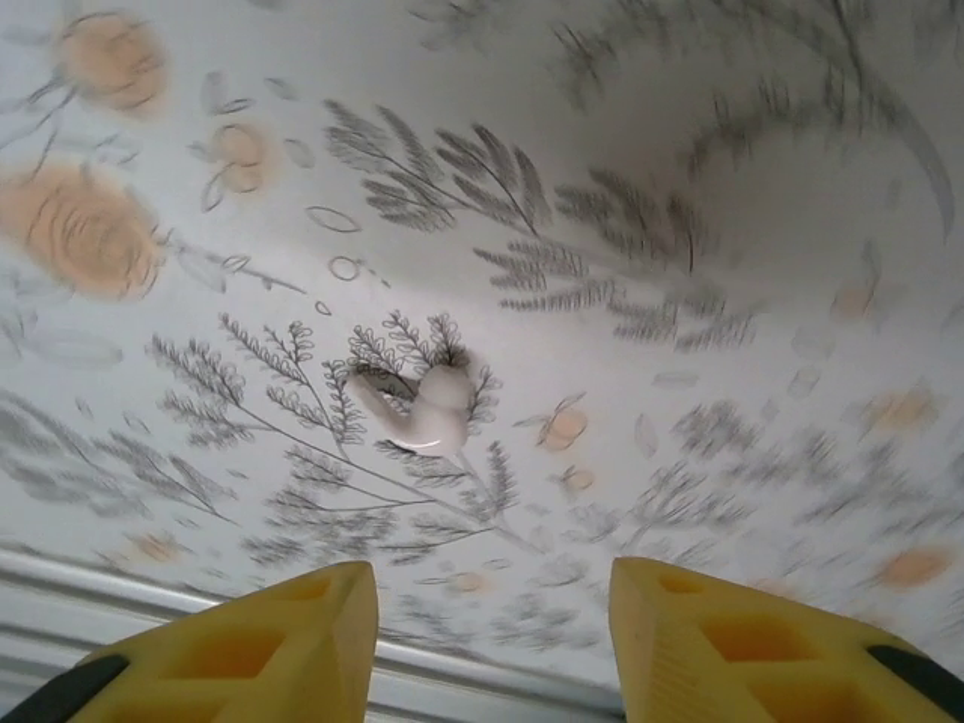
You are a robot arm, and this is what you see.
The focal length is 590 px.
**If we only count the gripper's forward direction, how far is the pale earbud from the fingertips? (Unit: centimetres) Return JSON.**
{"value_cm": 6.2}

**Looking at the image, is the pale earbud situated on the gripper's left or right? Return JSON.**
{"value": "left"}

